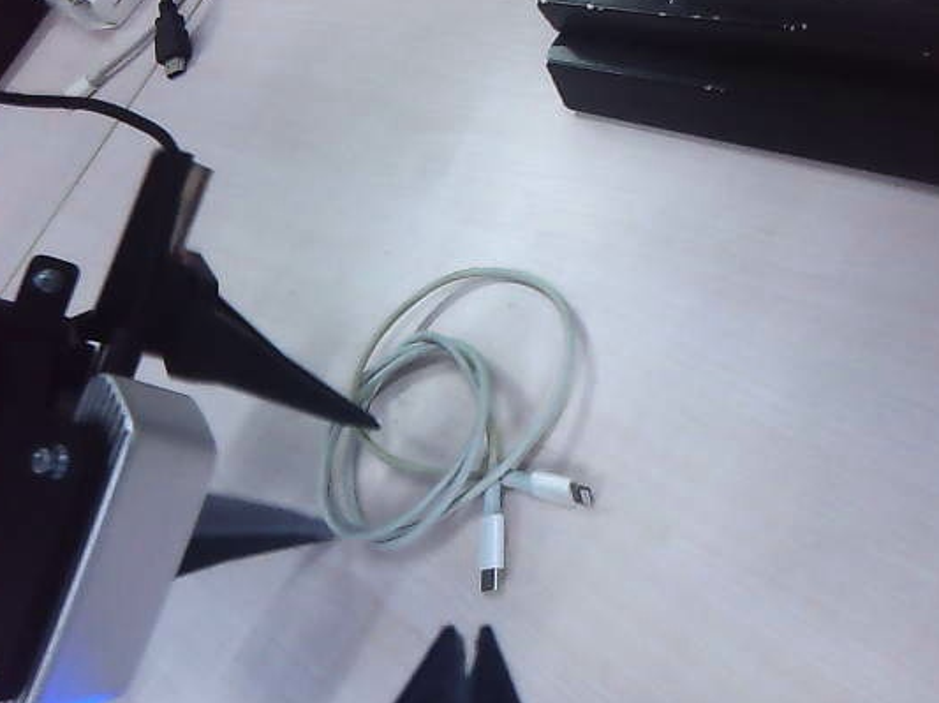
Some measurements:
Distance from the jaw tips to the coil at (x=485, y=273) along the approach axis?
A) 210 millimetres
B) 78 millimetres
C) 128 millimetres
A)
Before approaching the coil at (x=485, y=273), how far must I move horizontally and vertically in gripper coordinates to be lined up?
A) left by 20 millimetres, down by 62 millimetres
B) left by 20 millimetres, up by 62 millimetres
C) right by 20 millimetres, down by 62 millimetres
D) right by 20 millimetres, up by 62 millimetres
A)
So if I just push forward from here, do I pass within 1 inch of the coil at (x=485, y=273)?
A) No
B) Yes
A)
